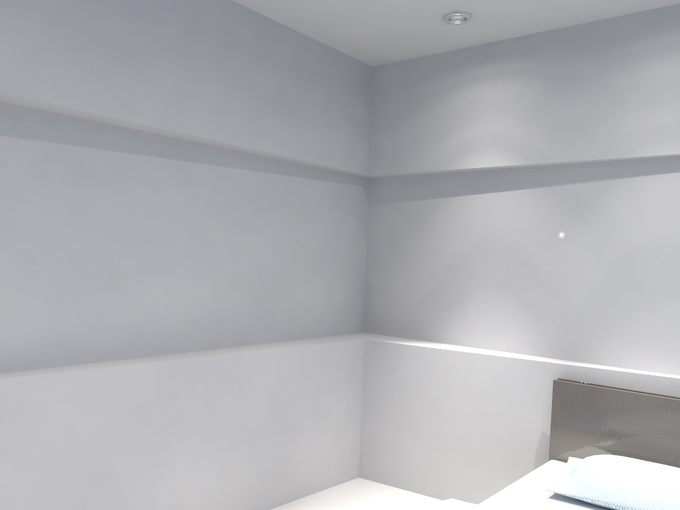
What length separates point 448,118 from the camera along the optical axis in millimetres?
3767

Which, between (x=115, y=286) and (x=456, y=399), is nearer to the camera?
(x=115, y=286)

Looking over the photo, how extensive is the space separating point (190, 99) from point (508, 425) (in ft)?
8.02

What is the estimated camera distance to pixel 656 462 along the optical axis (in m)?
2.83

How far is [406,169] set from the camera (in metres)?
3.95

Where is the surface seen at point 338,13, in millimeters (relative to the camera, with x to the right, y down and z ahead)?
(-9, -1312, 3272)

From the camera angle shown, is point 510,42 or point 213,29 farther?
point 510,42

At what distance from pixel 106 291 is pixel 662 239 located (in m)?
2.74

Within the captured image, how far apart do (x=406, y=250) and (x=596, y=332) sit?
4.32 feet

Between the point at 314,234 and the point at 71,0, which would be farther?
the point at 314,234

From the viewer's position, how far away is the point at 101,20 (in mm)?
2586

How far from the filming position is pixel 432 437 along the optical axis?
3.63 meters

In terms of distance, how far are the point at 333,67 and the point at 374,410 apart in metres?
2.20

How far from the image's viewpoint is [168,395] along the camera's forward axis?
2.88 metres

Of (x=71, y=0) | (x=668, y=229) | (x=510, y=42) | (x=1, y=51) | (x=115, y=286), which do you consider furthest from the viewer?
(x=510, y=42)

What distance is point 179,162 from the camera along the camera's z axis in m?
3.07

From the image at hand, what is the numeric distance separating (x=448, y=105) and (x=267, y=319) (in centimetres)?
174

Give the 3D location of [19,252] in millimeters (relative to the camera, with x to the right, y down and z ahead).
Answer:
(-1327, -8, 2488)

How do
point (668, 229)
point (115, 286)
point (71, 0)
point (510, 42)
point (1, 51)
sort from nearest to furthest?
point (1, 51) → point (71, 0) → point (115, 286) → point (668, 229) → point (510, 42)

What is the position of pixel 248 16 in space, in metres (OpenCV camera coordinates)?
(-0.49, -1.29, 3.24)

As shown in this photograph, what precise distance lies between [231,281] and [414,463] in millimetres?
1592

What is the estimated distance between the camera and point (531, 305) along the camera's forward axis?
3.48 meters

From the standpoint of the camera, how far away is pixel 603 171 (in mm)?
3244
